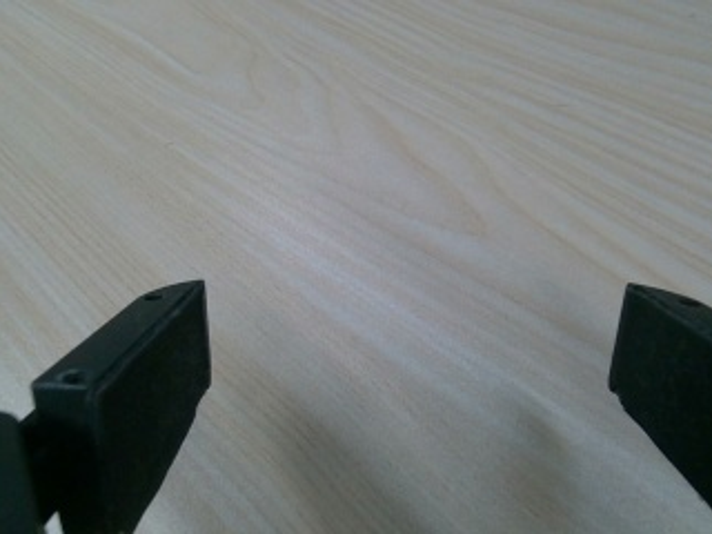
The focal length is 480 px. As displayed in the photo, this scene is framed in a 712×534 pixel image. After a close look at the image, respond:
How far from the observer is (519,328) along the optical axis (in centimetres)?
13.1

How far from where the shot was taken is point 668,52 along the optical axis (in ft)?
0.611

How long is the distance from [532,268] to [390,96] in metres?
0.084

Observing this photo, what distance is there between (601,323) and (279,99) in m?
0.134

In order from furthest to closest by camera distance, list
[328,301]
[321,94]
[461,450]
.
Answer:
[321,94]
[328,301]
[461,450]

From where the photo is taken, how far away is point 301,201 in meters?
0.156

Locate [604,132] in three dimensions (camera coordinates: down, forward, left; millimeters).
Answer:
(-47, 166, -86)

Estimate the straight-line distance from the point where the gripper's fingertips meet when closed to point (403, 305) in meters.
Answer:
0.024

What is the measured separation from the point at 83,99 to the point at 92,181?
0.145ft

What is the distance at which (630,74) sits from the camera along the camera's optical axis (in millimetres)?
181

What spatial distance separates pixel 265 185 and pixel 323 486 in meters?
0.094

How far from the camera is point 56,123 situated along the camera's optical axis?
17.9 cm

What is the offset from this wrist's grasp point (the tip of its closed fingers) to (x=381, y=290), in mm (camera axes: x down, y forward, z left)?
(-2, 27, 3)

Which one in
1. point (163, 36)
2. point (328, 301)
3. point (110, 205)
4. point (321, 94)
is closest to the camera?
point (328, 301)

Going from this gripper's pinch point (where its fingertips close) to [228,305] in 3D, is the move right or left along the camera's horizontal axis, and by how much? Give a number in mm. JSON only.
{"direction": "left", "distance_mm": 47}

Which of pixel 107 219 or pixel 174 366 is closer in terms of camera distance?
pixel 174 366

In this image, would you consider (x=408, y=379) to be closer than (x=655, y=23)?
Yes

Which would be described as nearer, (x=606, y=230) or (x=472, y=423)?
(x=472, y=423)

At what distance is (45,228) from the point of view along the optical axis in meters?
0.155

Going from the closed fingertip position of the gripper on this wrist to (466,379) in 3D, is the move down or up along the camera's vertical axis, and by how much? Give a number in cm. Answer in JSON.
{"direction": "down", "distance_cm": 2.1}

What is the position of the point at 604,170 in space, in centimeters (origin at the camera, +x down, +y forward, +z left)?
(-3.2, 15.8, -8.2)

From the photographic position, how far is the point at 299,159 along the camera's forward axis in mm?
165

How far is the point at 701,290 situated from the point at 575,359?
45mm

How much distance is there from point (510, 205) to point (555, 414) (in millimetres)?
65

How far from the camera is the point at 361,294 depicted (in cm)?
13.8

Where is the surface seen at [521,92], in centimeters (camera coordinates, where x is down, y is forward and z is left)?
(-6.5, 17.8, -6.2)

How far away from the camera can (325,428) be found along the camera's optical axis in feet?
0.393
